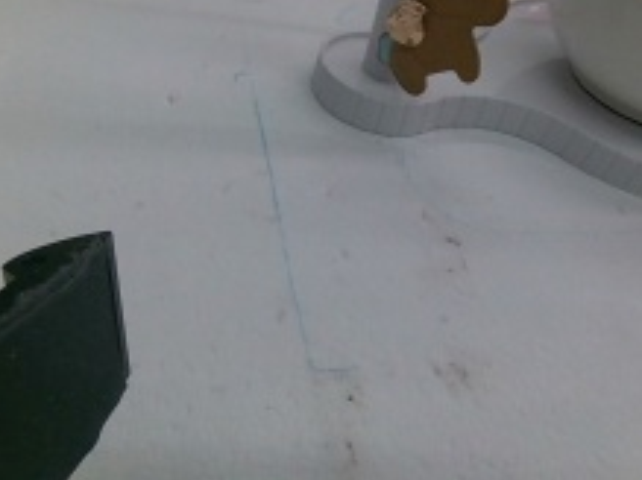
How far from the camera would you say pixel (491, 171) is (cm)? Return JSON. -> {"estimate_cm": 25.8}
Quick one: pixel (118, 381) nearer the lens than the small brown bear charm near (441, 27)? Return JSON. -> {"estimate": true}
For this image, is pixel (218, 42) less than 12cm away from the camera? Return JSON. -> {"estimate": false}
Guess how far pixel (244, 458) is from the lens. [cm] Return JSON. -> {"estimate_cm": 15.8}
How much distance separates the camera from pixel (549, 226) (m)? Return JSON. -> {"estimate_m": 0.241}
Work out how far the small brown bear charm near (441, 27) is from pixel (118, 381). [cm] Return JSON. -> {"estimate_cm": 18.7}
